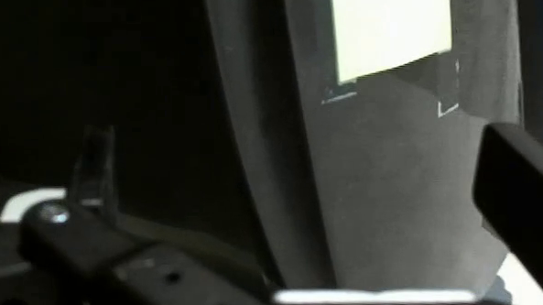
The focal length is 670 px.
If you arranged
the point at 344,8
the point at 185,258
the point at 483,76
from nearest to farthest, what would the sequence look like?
the point at 185,258, the point at 344,8, the point at 483,76

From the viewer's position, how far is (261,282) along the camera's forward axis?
25.7cm

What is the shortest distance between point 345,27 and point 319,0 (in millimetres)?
16

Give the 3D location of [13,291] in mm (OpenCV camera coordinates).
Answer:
(-43, 23, 109)

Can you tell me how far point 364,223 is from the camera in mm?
263

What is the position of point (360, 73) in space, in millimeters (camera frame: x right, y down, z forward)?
(32, -29, 250)

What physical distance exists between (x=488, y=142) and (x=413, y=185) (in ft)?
0.40

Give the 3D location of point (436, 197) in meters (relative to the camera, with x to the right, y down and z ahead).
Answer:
(0.069, 0.018, 0.303)

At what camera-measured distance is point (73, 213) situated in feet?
0.38

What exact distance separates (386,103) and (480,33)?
89mm

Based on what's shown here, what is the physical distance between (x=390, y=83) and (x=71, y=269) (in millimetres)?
187

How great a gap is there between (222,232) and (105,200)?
0.479 ft

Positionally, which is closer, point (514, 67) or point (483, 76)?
point (483, 76)

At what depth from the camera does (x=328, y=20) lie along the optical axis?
235mm

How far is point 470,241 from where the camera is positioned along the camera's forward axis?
0.34 metres

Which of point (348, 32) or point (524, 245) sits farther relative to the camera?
point (348, 32)

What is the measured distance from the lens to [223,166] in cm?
24.7

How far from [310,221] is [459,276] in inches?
4.67

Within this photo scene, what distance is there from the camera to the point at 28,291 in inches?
4.36

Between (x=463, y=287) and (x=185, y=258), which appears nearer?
(x=185, y=258)

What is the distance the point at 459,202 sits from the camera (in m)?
0.32

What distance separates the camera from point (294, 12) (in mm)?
225

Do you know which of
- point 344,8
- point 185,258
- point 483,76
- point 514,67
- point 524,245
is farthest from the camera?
point 514,67
